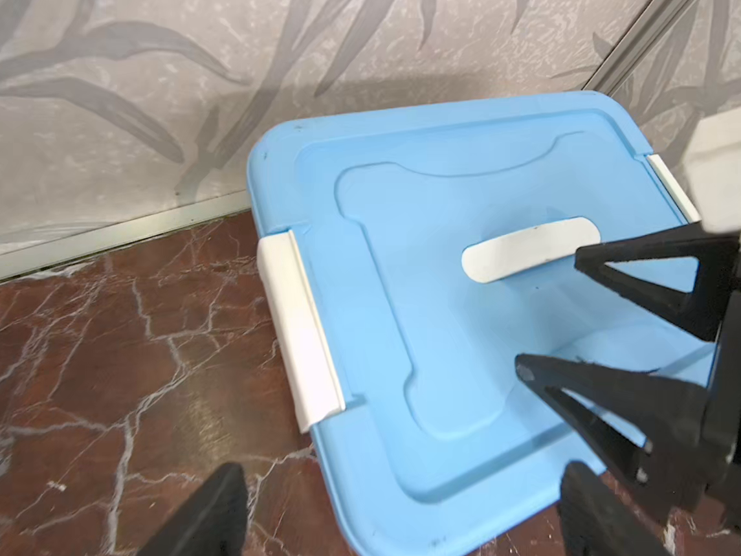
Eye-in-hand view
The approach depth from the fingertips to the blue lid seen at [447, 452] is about 86 millimeters.
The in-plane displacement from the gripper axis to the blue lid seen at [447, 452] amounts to 23 millimeters right and 96 millimeters down.
